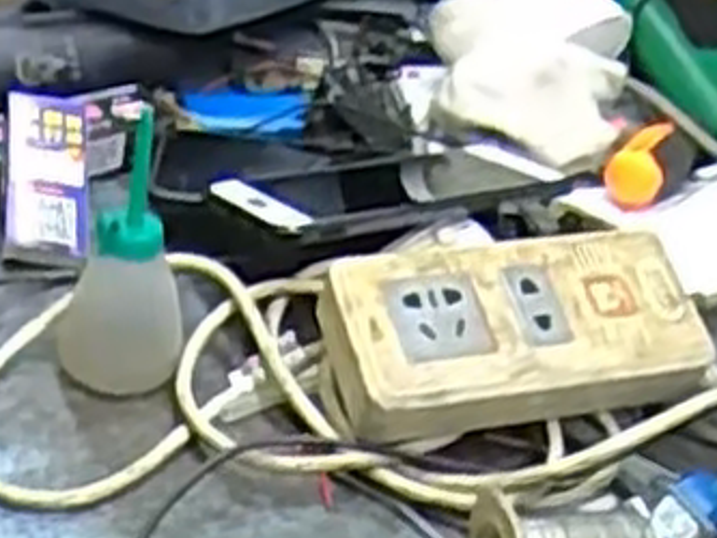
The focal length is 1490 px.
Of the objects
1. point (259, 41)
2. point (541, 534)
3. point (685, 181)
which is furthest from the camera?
point (259, 41)

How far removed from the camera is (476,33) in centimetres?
79.8

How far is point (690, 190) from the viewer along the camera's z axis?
754 millimetres

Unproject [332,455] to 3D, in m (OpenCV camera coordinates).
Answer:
(-0.010, 0.070, 0.562)

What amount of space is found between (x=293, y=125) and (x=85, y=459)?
0.865ft

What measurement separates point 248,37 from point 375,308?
13.71 inches

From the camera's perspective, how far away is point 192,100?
0.787 m

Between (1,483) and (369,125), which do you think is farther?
(369,125)

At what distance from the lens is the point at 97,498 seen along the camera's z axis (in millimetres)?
543

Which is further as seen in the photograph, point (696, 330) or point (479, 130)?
point (479, 130)

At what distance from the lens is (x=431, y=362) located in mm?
563

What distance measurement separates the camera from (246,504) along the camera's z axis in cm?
55.6

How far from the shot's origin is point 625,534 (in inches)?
20.91

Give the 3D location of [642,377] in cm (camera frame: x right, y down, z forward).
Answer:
(11.2, 4.3, 58.9)

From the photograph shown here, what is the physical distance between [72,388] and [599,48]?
0.377 metres

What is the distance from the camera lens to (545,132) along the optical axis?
0.767 m

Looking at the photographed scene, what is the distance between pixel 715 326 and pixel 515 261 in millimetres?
109

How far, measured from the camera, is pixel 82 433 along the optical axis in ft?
1.885

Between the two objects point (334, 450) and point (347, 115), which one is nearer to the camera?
point (334, 450)

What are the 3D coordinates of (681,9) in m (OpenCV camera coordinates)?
(0.187, -0.151, 0.862)

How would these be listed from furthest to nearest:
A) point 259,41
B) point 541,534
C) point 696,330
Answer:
1. point 259,41
2. point 696,330
3. point 541,534

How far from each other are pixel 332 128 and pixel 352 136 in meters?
0.012

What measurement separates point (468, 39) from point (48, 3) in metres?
0.225
